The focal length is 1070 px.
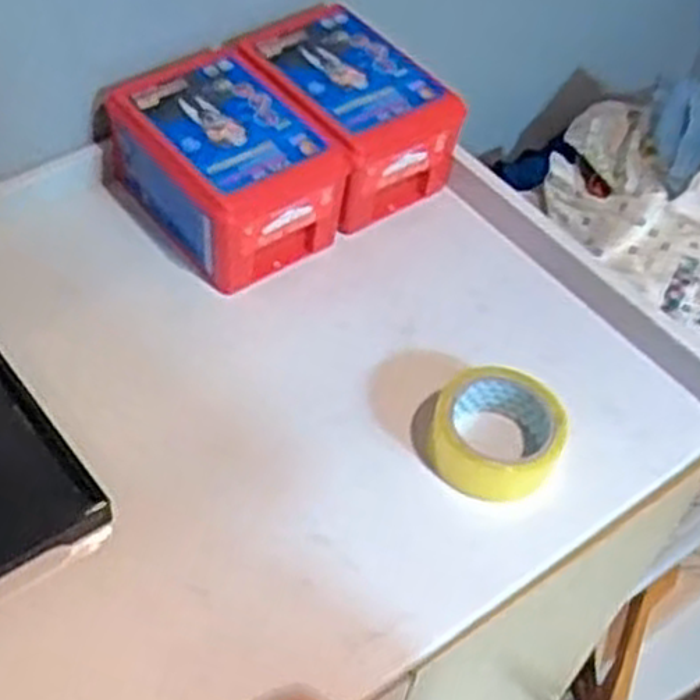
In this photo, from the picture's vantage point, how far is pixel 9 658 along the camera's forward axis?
73.7 centimetres

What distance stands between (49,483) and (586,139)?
881mm

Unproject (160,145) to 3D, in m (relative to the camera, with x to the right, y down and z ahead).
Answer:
(-0.165, -0.177, 0.921)

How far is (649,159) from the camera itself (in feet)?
4.522

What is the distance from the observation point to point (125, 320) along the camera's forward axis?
0.906 meters

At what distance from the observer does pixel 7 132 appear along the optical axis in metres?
0.958

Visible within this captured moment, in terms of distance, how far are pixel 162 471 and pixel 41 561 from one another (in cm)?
11.3

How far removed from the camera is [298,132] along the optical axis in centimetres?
96.0

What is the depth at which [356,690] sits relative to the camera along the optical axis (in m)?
0.776

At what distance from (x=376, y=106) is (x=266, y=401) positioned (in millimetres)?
301

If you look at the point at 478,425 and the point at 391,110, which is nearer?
the point at 478,425

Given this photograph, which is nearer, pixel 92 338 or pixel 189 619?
pixel 189 619

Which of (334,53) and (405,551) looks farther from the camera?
(334,53)

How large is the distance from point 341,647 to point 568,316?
39.2cm

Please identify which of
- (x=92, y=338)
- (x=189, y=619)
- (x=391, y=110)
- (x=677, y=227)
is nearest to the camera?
(x=189, y=619)

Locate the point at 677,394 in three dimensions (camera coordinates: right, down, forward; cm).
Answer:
(28.6, 4.0, 95.9)

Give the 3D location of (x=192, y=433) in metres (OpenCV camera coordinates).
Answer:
(-0.126, 0.067, 0.846)

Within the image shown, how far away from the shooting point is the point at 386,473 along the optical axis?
0.856 metres

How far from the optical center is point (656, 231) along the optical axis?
4.251 feet

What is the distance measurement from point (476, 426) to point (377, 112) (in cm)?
30.5

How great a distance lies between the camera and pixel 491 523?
84.9 cm

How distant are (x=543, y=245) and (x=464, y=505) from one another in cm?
29.1

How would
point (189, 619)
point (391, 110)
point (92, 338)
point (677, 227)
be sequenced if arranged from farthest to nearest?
point (677, 227), point (391, 110), point (92, 338), point (189, 619)
